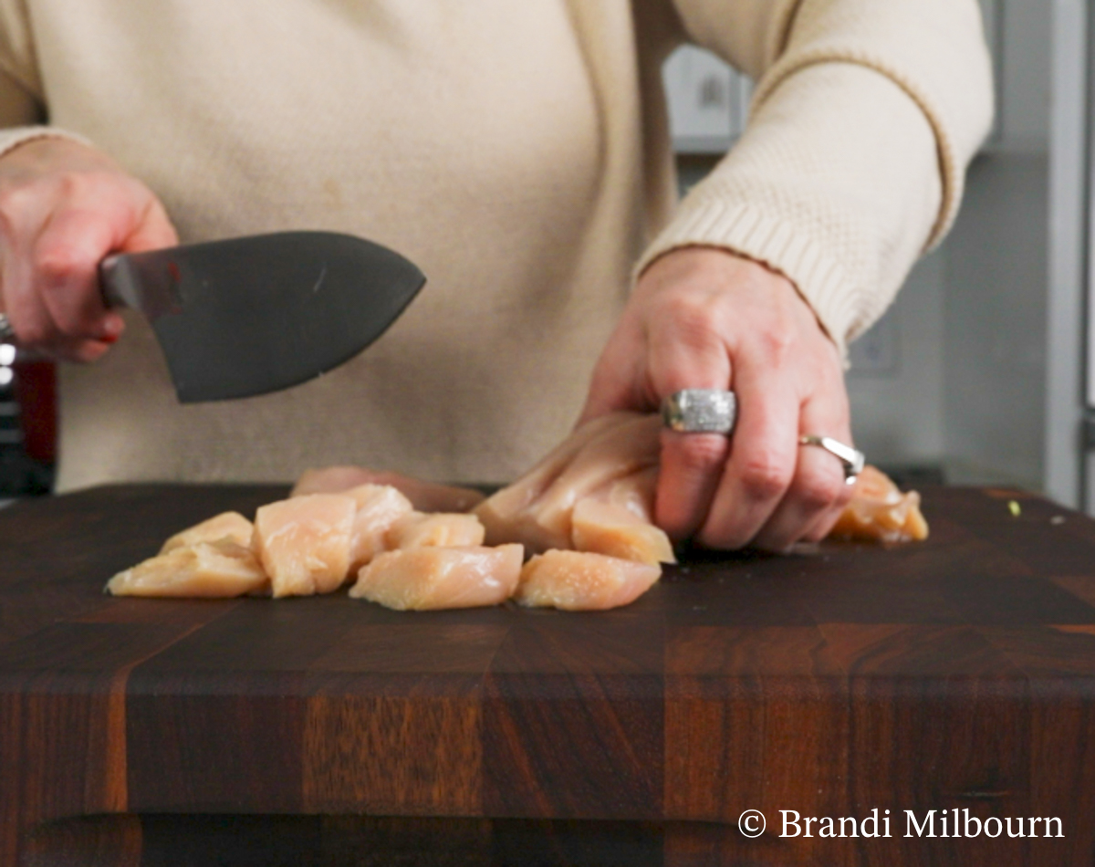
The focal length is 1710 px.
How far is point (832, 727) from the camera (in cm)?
44.3
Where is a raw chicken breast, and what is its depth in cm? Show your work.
Pixel: (392, 479)
Opposite edges: (300, 477), (482, 499)
Apparent size = √((482 - 300)² + (499 - 477)²) = 183 px
Physical size ≈ 6.9 cm
Depth = focal length · physical size / apparent size = 1710 · 6.9 / 183 = 64.5 cm
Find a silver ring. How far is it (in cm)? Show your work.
Pixel: (700, 411)
Opposite edges: (662, 412), (737, 411)
Apparent size = √((737 - 662)² + (412 - 411)²) = 75 px
Physical size ≈ 2.5 cm
Depth = focal length · physical size / apparent size = 1710 · 2.5 / 75 = 57.0 cm
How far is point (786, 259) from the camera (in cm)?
59.5
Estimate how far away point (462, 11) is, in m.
0.765
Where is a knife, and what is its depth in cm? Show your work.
Pixel: (261, 307)
Opposite edges: (108, 305), (416, 294)
Apparent size = √((416 - 108)² + (305 - 294)²) = 308 px
Physical size ≈ 11.1 cm
Depth = focal length · physical size / apparent size = 1710 · 11.1 / 308 = 61.6 cm
